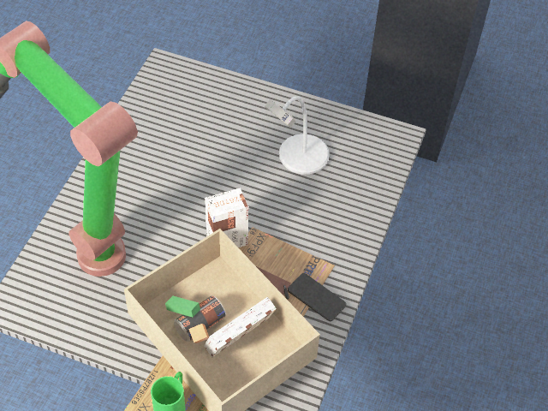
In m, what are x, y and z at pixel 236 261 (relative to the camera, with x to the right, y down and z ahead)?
(-0.098, 0.147, 2.559)

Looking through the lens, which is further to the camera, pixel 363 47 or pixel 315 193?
pixel 363 47

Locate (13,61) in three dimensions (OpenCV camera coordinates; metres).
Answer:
(-0.631, -0.349, 2.365)

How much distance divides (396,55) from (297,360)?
1.551 metres

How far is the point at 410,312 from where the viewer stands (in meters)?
3.514

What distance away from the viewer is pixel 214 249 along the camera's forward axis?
102.17 inches

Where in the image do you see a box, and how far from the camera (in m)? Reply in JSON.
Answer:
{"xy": [229, 216], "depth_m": 2.528}

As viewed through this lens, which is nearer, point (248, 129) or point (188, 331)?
point (188, 331)

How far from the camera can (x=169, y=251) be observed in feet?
8.698

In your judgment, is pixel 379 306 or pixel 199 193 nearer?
pixel 199 193

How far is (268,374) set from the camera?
7.618 ft

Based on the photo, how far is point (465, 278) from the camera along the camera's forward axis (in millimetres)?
3608

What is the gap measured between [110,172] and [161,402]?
1.930 ft

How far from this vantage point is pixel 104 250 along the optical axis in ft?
8.285

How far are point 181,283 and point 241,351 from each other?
257 mm

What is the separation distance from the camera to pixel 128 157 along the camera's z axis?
2.841 m

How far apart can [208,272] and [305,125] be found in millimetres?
501

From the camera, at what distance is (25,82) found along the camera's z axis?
413.1 centimetres
